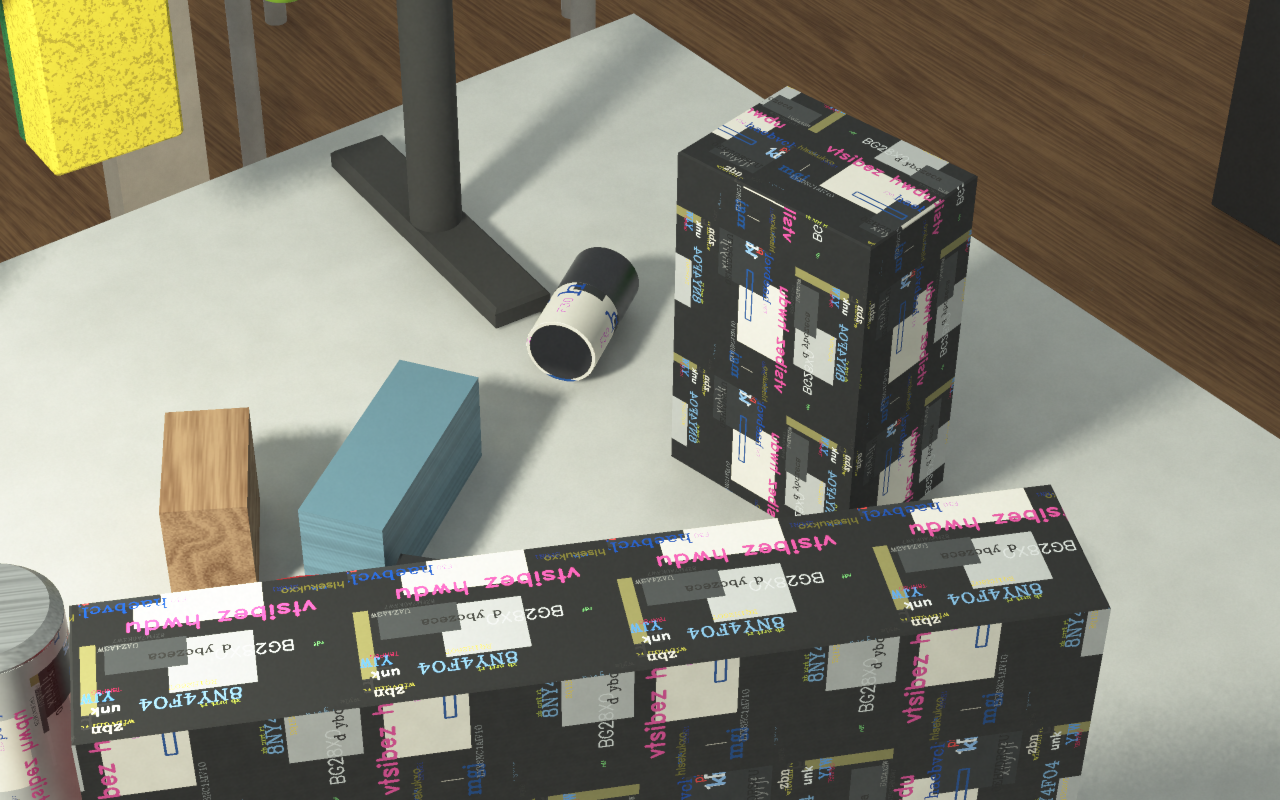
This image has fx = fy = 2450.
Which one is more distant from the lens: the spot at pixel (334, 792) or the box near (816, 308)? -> box near (816, 308)
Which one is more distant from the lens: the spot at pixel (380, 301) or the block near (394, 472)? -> spot at pixel (380, 301)
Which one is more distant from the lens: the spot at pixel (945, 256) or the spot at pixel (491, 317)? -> spot at pixel (491, 317)
